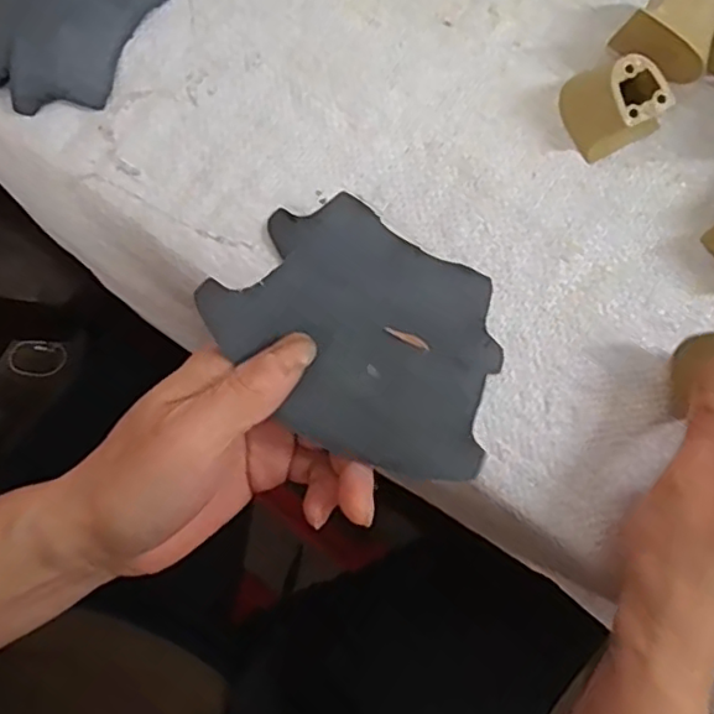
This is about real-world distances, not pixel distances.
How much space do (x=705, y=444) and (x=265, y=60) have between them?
0.893 ft

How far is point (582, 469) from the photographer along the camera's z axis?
1.106 feet

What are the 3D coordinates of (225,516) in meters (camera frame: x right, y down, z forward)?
(-0.054, 0.064, 0.294)

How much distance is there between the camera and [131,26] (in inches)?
13.36

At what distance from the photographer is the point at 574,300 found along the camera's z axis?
0.345m

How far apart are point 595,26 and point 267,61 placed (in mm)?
176

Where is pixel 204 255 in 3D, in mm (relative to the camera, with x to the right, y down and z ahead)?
(-75, -50, 335)

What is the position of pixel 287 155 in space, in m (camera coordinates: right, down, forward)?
(-0.035, -0.102, 0.340)

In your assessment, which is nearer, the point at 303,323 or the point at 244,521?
the point at 303,323

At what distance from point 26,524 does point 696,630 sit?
250 millimetres

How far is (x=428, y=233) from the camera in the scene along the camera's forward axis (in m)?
0.343

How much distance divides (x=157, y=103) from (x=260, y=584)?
360 mm

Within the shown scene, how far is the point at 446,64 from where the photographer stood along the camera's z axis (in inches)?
13.83

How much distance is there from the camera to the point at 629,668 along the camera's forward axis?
29.4 centimetres

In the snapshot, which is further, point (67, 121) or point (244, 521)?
point (244, 521)

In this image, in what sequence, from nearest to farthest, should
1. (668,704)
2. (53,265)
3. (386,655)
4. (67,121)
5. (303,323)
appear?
(303,323) → (668,704) → (67,121) → (386,655) → (53,265)

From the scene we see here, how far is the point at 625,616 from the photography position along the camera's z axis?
300 millimetres

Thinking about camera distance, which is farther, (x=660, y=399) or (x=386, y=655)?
(x=386, y=655)

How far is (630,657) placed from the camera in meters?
0.295

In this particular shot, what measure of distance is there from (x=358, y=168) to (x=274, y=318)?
126 millimetres

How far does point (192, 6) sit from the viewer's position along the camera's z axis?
1.130 ft

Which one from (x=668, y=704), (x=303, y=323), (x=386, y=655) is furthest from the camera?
(x=386, y=655)

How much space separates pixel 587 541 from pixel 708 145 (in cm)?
20.9
